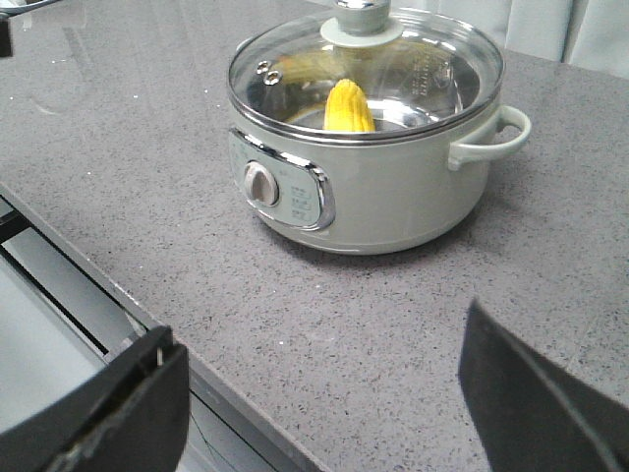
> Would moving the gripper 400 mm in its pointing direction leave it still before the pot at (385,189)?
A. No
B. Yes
A. No
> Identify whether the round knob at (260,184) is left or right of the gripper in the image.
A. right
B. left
B. left
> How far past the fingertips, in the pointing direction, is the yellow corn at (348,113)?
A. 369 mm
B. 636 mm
A. 369 mm
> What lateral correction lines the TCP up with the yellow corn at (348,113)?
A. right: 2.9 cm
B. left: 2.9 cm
A. right: 2.9 cm
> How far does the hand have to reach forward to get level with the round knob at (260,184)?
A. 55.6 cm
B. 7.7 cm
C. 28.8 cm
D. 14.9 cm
C. 28.8 cm
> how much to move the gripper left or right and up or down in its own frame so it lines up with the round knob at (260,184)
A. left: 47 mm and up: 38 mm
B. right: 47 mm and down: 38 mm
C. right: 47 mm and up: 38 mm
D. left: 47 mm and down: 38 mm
D. left: 47 mm and down: 38 mm
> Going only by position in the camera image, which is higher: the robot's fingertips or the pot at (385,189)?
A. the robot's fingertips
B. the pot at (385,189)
B. the pot at (385,189)
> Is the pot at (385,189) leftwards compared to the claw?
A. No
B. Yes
A. No
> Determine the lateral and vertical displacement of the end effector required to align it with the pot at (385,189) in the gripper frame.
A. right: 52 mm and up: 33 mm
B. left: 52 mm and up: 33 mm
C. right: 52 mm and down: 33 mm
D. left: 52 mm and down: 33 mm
C. right: 52 mm and down: 33 mm
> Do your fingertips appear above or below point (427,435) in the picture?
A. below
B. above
B. above
